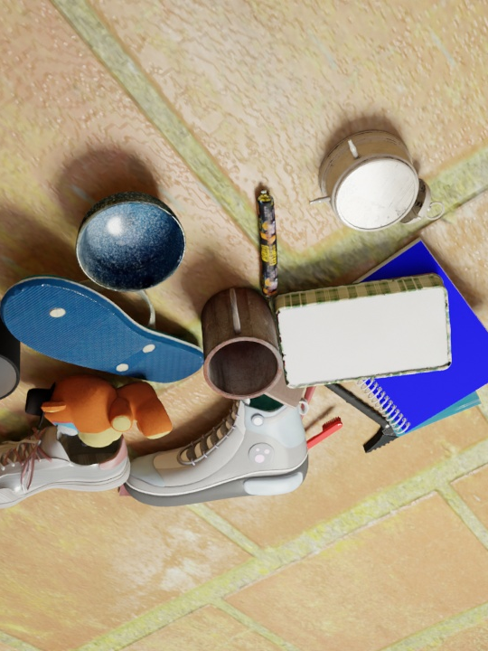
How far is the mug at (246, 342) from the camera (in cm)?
95.9
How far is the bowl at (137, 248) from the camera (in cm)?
87.3
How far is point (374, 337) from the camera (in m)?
0.97
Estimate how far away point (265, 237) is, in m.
0.94
